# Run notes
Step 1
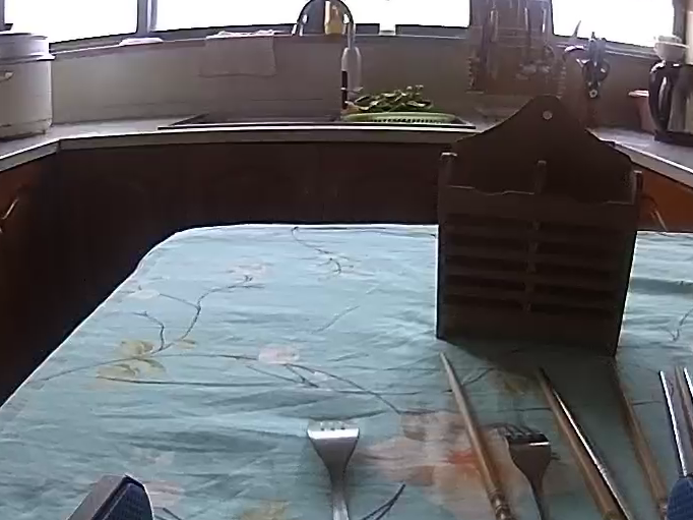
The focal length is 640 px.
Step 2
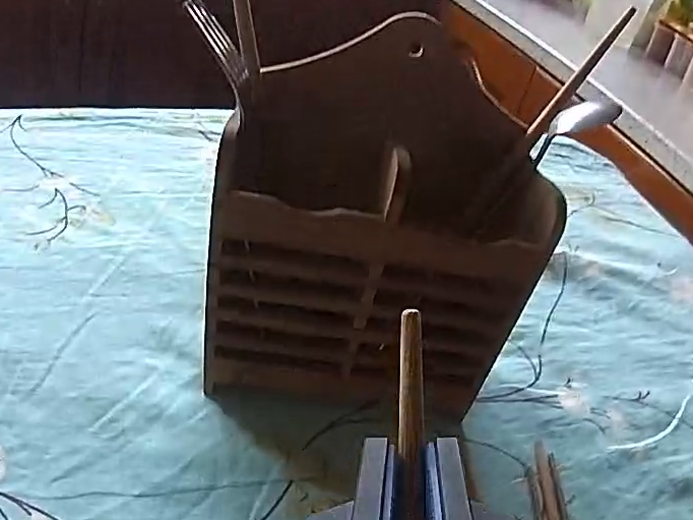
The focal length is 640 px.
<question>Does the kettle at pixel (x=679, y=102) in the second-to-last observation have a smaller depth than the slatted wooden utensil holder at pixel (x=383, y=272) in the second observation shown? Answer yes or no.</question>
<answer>No.</answer>
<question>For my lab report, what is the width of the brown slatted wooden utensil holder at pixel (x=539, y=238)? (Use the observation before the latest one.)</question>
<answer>Approximately 146 millimeters.</answer>
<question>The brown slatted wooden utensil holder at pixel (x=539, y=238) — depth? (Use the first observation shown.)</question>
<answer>Approximately 446 millimeters.</answer>
